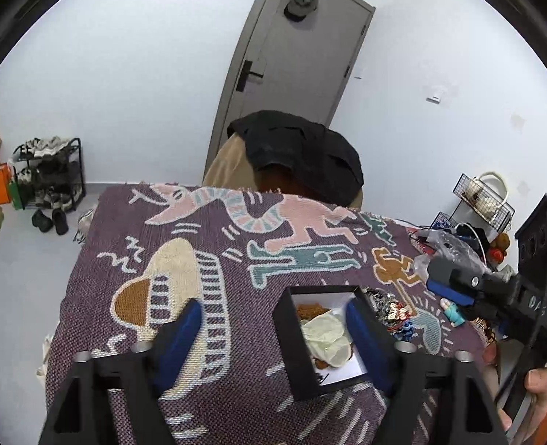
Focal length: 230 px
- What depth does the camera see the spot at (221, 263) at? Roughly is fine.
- 31 cm
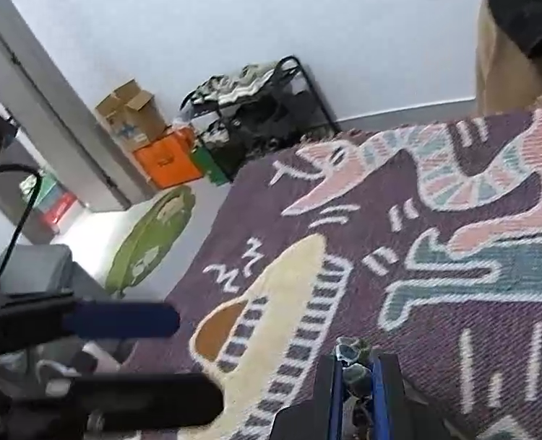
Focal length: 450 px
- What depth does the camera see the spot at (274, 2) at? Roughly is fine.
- 171 cm
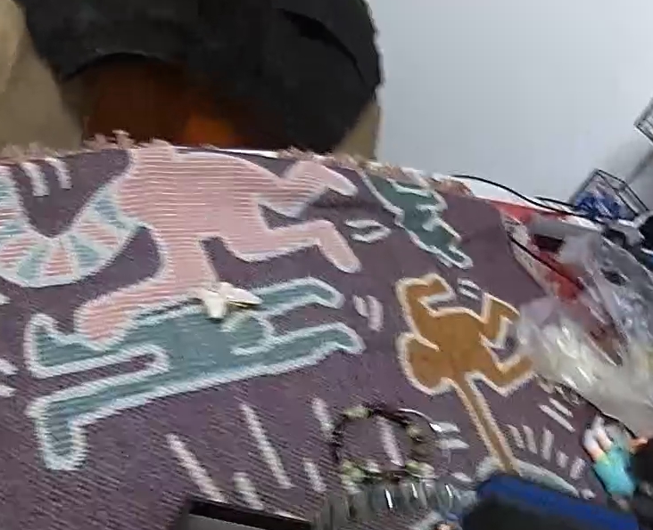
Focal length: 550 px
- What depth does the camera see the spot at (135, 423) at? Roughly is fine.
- 26 cm
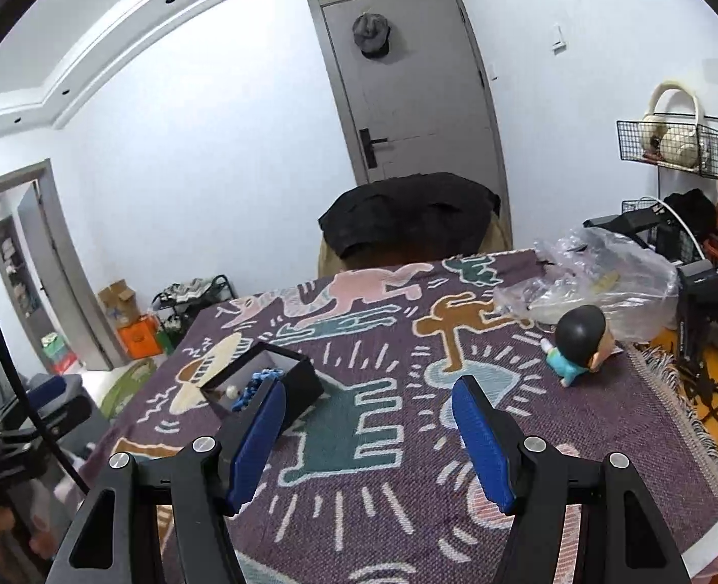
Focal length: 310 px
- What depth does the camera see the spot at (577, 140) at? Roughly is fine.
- 80 cm
